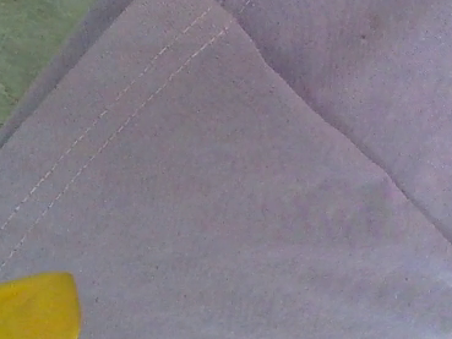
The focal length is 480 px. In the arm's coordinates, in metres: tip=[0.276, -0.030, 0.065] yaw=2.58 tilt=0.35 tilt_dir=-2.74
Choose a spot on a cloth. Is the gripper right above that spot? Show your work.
Cloth: at (390, 80)
Where the gripper would land: (239, 191)
Error right in the picture ≈ 0.048 m
Error up in the picture ≈ 0.031 m
Picture right, in the arm's axes = (cos(yaw), sin(yaw)) = (cos(2.58), sin(2.58)) = (-0.846, 0.533)
Picture up, in the arm's axes = (-sin(yaw), cos(yaw)) = (-0.533, -0.846)
Move = error right × picture right + error up × picture up = 0.048 × (-0.846, 0.533) + 0.031 × (-0.533, -0.846) = (-0.057, -0.001) m
Goal = tip + move = (0.276, -0.030) + (-0.057, -0.001) = (0.219, -0.031) m
Distance to move = √((-0.057)² + (-0.001)²) = 0.057 m
Lined up (within 0.02 m)? 0.057 ≥ 0.02, so no
